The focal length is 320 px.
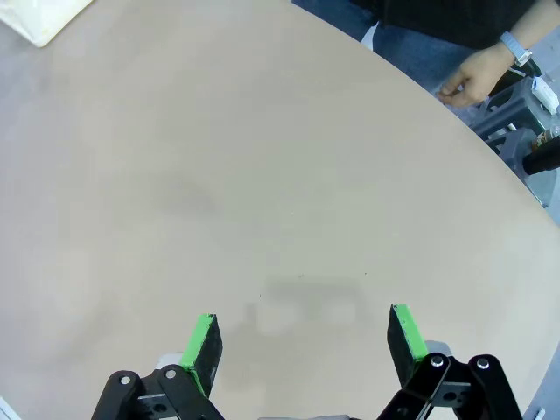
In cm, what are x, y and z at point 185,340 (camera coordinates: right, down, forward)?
(-7.4, 10.6, 25.7)

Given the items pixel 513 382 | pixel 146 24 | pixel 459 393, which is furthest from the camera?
pixel 146 24

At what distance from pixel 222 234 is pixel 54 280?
18.5 cm

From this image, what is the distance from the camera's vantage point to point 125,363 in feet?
0.83

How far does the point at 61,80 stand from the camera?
30.7cm

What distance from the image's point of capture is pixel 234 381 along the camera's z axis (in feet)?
0.82

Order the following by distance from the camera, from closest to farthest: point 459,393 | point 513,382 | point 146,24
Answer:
1. point 459,393
2. point 513,382
3. point 146,24

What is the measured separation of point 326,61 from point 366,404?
33.6 centimetres

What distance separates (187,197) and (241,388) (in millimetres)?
177

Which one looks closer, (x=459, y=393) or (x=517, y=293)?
(x=459, y=393)

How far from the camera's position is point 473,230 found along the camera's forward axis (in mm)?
270

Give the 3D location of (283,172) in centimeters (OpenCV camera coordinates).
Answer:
(1.1, -4.1, 28.0)

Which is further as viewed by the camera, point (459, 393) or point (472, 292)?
point (472, 292)

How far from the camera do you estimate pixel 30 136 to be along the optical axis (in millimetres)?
295

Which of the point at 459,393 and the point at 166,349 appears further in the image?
the point at 166,349

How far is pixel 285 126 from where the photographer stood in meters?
0.29

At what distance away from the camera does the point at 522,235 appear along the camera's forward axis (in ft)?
0.88

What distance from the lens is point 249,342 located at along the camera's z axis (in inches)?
10.10

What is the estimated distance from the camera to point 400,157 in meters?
0.28

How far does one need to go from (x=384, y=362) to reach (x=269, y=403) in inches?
4.23

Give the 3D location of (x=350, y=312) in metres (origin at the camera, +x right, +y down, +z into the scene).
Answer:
(0.068, 0.080, 0.259)

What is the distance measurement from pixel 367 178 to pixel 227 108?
0.15 meters

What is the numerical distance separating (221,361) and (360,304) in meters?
0.13
